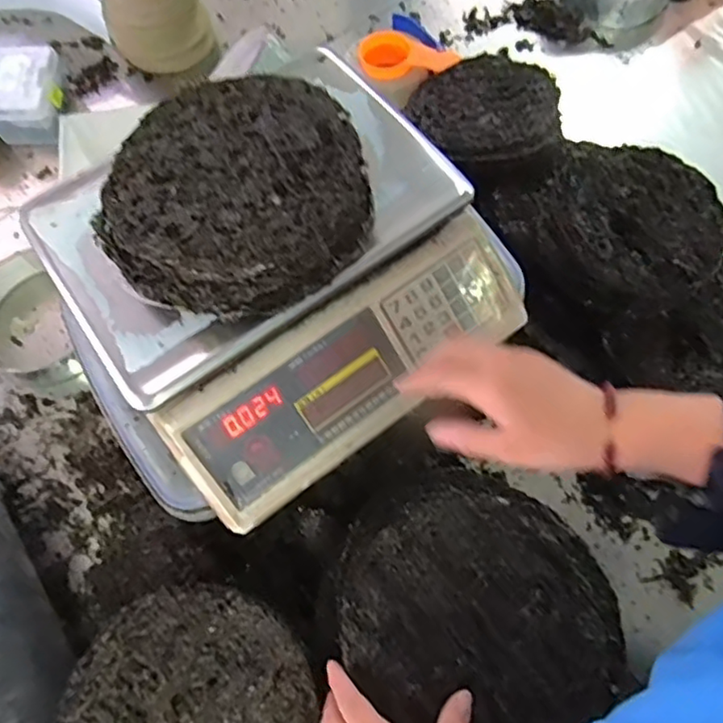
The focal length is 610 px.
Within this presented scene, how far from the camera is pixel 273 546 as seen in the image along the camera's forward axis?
65.5 centimetres

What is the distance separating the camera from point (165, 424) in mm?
473

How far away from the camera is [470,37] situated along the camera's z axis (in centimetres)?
94.3

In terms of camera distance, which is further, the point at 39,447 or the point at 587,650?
the point at 39,447

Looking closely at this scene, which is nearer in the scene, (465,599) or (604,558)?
(465,599)

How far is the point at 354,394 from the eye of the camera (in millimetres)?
524

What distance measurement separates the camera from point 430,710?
453mm

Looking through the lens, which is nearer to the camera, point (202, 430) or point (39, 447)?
point (202, 430)

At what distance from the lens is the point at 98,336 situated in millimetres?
470

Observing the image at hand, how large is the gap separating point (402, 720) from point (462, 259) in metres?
0.363

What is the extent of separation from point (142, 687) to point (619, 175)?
695mm

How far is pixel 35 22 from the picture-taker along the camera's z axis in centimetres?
98.7

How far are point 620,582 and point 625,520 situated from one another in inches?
2.61

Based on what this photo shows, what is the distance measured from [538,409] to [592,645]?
22.4 centimetres

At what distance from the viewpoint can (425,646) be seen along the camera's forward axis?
0.470 meters

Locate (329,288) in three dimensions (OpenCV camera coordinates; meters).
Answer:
(-0.025, -0.058, 0.473)

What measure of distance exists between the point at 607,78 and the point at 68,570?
98.6 centimetres

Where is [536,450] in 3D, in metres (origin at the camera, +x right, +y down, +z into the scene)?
(0.107, 0.054, 0.369)

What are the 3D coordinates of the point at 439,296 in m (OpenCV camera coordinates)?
(0.069, -0.058, 0.531)

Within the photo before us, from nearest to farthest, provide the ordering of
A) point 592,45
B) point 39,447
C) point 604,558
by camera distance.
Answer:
point 604,558
point 39,447
point 592,45

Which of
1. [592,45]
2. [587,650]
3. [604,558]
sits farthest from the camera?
[592,45]

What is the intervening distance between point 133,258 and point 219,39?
2.257 feet

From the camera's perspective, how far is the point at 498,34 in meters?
0.945
